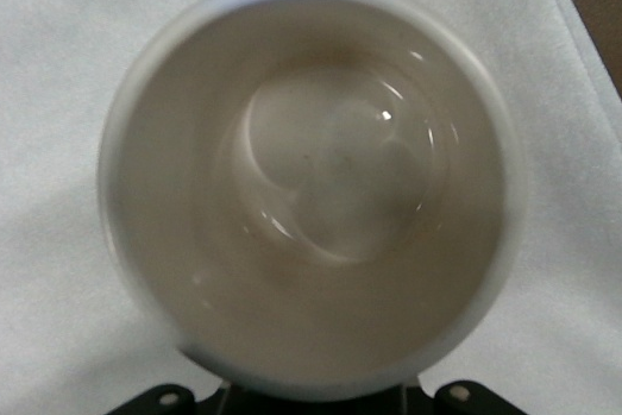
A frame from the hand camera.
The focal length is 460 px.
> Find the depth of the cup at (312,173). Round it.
I'd say 17 cm.
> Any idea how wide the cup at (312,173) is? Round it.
Roughly 13 cm.
